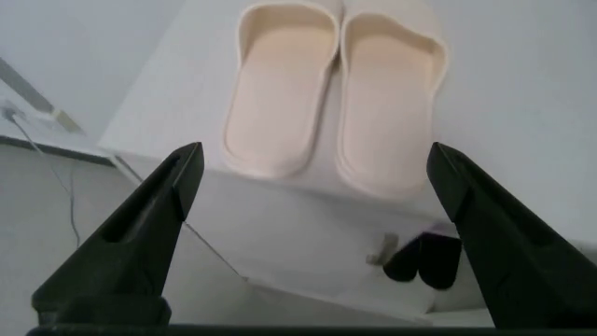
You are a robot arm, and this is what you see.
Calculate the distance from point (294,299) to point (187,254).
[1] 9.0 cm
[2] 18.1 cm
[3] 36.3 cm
[3]
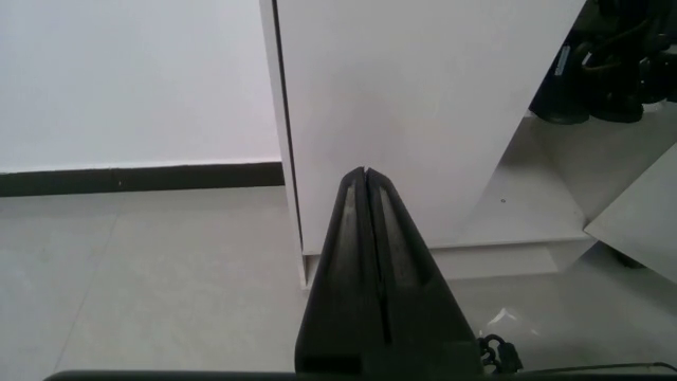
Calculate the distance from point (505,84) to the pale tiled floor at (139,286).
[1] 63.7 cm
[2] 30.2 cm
[1]
